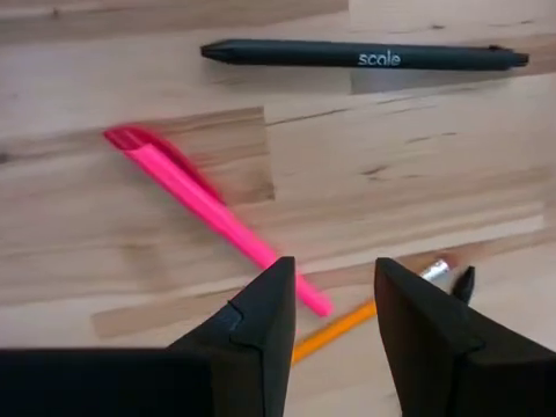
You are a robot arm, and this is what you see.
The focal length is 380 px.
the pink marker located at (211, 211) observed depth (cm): 17
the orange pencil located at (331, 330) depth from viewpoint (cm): 21
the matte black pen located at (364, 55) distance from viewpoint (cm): 15
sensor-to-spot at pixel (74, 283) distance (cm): 18
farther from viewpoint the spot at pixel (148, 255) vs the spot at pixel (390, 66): spot at pixel (148, 255)
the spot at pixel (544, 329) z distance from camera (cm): 24
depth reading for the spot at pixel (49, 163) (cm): 16
